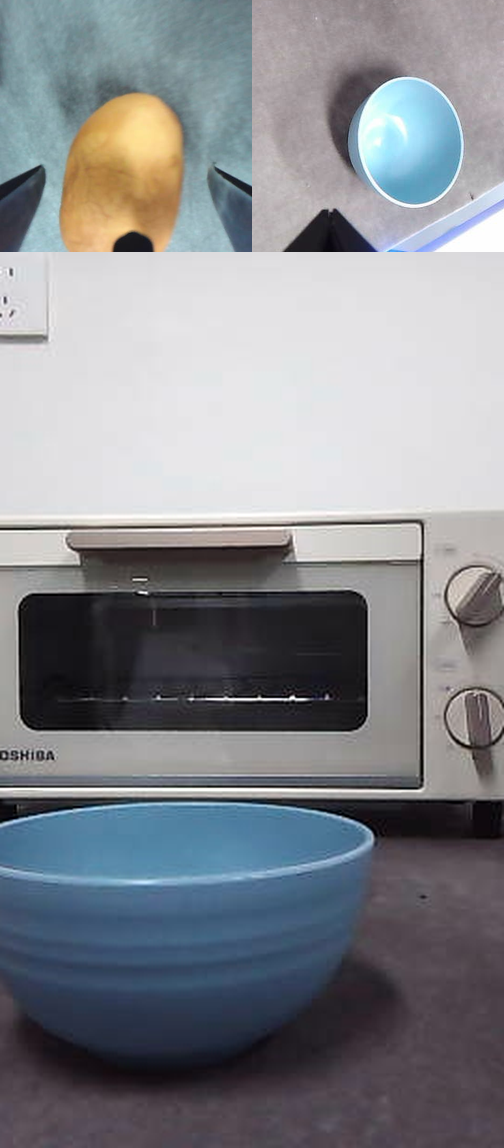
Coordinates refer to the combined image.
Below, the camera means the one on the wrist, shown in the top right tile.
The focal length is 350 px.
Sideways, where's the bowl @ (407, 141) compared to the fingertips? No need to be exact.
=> right 8 centimetres
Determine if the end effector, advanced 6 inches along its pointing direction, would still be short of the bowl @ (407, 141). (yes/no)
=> yes
